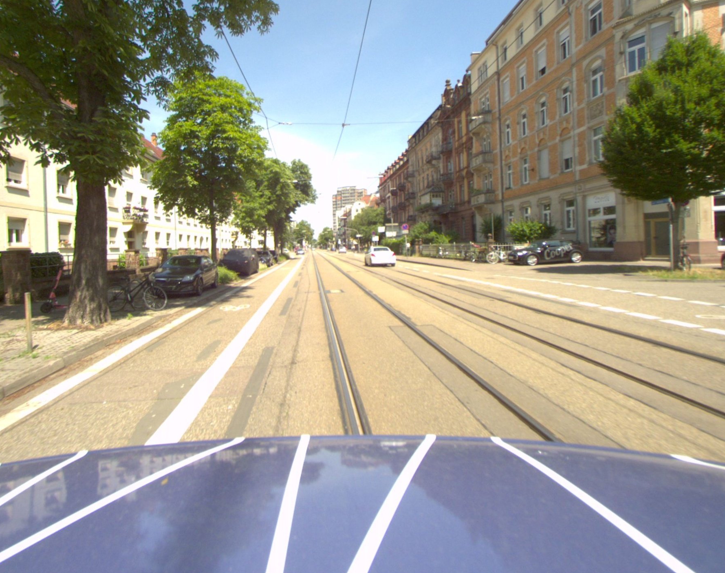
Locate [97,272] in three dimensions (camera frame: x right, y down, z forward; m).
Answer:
(-5.14, -0.25, 6.45)

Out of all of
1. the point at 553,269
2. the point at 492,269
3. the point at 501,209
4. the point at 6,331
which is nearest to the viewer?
the point at 6,331

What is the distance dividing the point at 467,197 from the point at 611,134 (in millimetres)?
26073

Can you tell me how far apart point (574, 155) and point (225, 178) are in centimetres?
2248

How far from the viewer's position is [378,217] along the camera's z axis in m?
75.7

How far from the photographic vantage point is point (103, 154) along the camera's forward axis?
6.31m

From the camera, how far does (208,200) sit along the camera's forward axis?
660 inches

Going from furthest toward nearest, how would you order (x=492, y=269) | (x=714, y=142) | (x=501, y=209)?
(x=501, y=209), (x=492, y=269), (x=714, y=142)

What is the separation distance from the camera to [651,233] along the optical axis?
2225cm

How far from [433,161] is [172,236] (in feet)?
111

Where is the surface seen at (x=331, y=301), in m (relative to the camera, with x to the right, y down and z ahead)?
(-1.03, 0.42, 11.00)

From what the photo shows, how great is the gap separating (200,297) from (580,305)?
11.0 m

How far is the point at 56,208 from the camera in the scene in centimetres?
1844

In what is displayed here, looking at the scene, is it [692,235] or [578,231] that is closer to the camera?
[692,235]

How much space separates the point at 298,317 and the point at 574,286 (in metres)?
9.82

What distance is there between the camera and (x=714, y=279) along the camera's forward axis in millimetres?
14887

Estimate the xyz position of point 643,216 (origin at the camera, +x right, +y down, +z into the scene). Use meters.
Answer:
(14.68, -3.87, 22.22)

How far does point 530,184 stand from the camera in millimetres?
31005

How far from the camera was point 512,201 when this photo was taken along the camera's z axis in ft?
111

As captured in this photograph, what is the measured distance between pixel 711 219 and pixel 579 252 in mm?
5366

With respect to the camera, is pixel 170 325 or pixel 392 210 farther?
pixel 392 210

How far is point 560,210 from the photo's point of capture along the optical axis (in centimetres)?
2794
